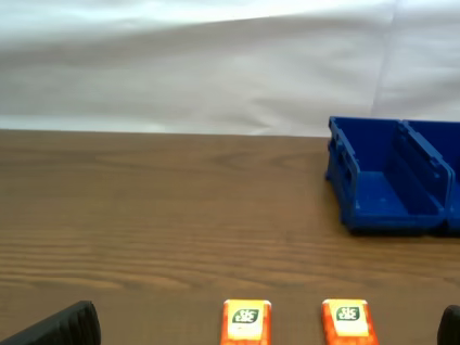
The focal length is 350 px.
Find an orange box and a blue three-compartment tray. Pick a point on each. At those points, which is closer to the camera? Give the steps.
Orange box: at (245, 329), depth ≈ 26.5 cm
Blue three-compartment tray: at (412, 175), depth ≈ 41.7 cm
Depths: 26.5 < 41.7
Closer to the camera: orange box
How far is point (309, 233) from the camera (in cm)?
38.7
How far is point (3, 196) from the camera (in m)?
0.416
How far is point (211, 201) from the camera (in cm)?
43.2
